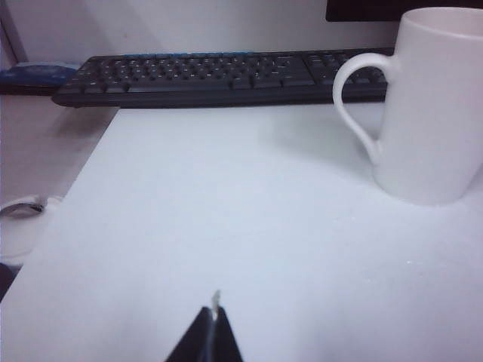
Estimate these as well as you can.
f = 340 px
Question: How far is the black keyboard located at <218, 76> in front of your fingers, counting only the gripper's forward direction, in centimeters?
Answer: 34.9 cm

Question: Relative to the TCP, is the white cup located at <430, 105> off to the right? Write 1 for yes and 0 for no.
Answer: 1

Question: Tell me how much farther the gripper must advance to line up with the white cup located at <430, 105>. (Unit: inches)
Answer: 5.9 in

